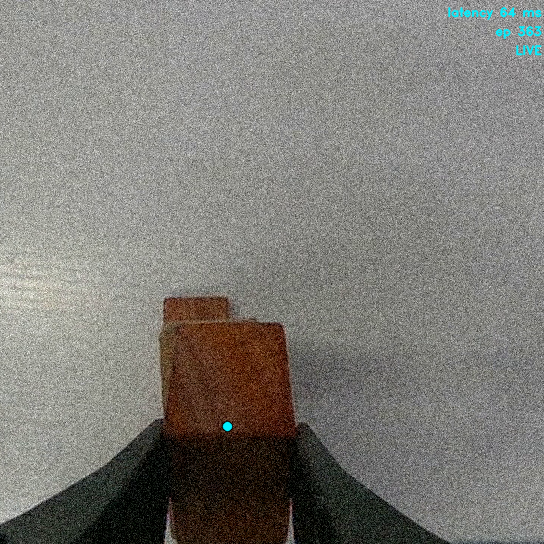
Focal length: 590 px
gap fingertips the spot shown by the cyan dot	1 cm
